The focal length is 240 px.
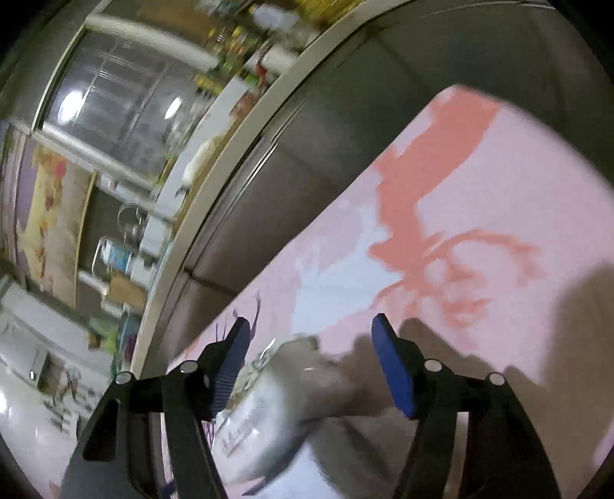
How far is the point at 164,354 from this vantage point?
0.69 metres

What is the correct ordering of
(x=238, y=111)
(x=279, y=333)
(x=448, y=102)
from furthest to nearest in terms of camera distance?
(x=238, y=111)
(x=279, y=333)
(x=448, y=102)

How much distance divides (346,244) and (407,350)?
0.420 ft

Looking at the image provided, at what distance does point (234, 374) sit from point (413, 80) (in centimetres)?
67.6

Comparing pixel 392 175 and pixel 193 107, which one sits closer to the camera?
pixel 392 175

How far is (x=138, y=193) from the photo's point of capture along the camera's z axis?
88.0 cm

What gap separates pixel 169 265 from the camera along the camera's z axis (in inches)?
20.64

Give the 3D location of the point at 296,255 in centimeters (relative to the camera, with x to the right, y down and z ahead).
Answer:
(-1.4, -0.8, 26.2)

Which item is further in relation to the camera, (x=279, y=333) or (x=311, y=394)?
(x=279, y=333)

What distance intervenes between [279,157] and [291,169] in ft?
0.13

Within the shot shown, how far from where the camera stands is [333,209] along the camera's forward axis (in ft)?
0.78

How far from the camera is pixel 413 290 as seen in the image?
13.4cm

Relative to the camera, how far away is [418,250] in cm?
14.1

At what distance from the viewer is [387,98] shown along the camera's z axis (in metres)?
0.44

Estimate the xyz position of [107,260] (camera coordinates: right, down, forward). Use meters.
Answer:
(-1.093, -0.015, 0.932)

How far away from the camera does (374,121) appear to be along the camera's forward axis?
0.47 m

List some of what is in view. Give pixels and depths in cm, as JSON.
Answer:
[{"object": "pale packet", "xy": [269, 407], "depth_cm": 9.7}]

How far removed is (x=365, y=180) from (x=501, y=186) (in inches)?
5.24
